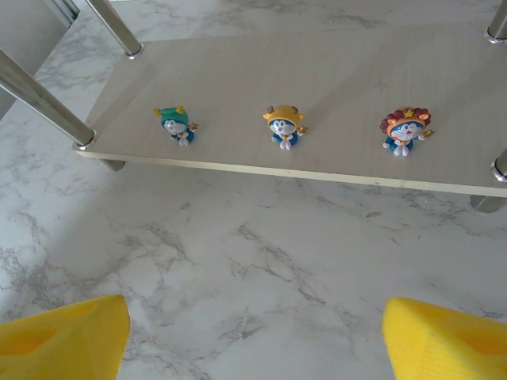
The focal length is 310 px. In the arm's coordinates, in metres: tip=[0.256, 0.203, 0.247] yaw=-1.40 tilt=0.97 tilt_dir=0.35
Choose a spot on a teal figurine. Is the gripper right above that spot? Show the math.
Teal figurine: pixel (176, 124)
Where the gripper would land: (319, 349)
Offset right in the image ≈ -0.119 m
Offset up in the image ≈ 0.208 m
Image right, in the arm's axes = (cos(yaw), sin(yaw)) = (cos(-1.40), sin(-1.40)) = (0.170, -0.985)
Image up, in the arm's axes = (-sin(yaw), cos(yaw)) = (0.985, 0.170)
Move = offset right * image right + offset up * image up = -0.119 * (0.170, -0.985) + 0.208 * (0.985, 0.170) = (0.185, 0.153) m
New position = tip + move = (0.256, 0.203) + (0.185, 0.153) = (0.441, 0.356) m
Length of the move = sqrt(0.185^2 + 0.153^2) = 0.240 m
Lined up (within 0.02 m)? 0.240 >= 0.02, so no
